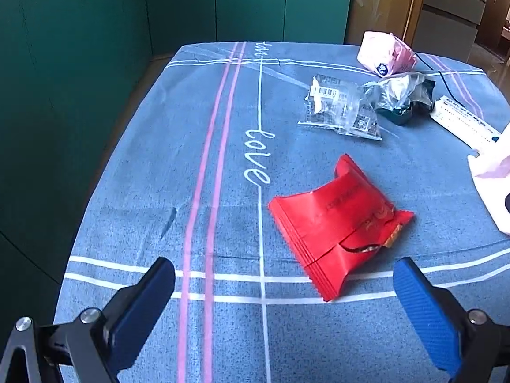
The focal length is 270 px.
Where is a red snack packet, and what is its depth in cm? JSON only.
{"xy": [338, 227], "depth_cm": 14.6}
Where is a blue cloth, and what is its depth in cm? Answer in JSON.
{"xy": [188, 174], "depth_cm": 20.4}
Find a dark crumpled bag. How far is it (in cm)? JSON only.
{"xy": [404, 94], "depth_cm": 25.5}
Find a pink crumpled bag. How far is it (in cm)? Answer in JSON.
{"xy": [382, 52], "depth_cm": 32.3}
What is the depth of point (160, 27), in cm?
135.6
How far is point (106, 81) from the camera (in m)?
0.879
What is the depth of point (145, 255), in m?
0.153
